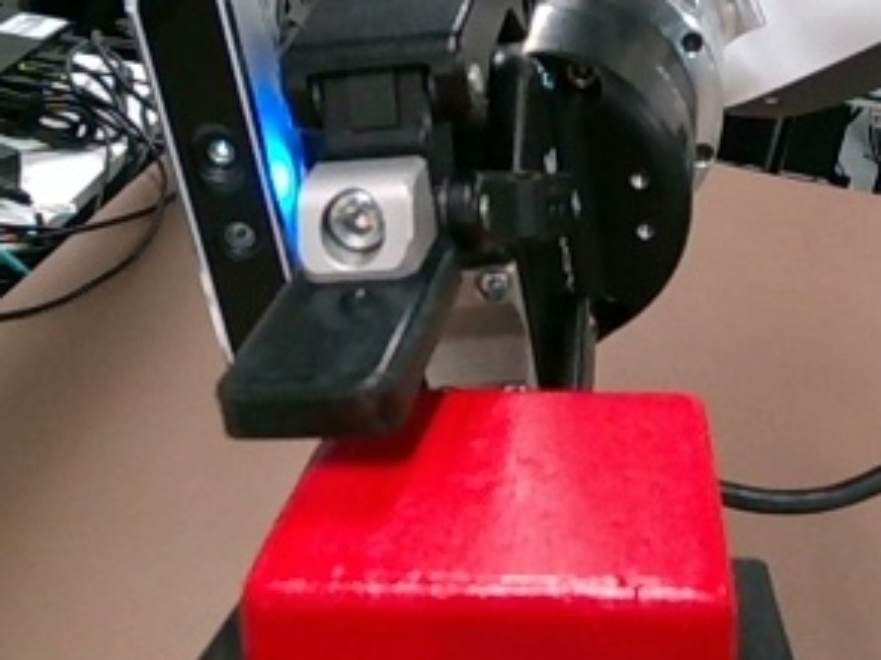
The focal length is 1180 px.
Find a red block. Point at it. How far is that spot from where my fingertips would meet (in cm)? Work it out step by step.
Where the fingertips would meet: at (512, 620), depth ≈ 16.4 cm
Red block: at (493, 631), depth ≈ 12.3 cm
Forward = object depth - fingertip depth = 12.3 - 16.4 = -4.1 cm
Right of the fingertips ≈ 0.1 cm
Down from the fingertips ≈ -1.5 cm
Total distance = √(forward² + right² + down²) = √((-4.1)² + 0.1² + (-1.5)²) = 4.4 cm
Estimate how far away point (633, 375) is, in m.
0.955
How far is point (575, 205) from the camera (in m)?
0.250
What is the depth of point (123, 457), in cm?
72.3
